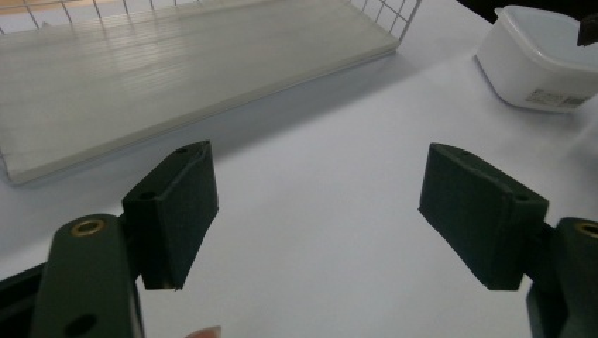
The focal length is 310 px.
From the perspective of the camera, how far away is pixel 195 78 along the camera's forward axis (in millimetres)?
272

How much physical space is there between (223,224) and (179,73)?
0.15m

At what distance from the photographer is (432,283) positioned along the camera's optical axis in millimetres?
216

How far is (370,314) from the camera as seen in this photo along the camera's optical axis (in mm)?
196

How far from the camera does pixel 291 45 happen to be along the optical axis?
1.065 feet

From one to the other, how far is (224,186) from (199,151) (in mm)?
137

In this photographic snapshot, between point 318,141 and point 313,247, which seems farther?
point 318,141

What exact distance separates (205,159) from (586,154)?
42.0 centimetres

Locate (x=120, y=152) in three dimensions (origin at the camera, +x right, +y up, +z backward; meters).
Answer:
(-0.135, 0.012, -0.230)

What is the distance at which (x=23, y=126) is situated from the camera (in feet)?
0.71

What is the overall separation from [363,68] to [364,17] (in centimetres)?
8.9

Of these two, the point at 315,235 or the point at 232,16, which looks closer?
the point at 315,235

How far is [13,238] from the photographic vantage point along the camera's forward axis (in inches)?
7.19

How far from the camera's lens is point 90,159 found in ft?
0.72

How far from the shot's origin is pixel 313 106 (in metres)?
0.30

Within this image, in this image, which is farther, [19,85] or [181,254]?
[19,85]

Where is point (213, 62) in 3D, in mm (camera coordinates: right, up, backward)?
(-81, 101, -288)
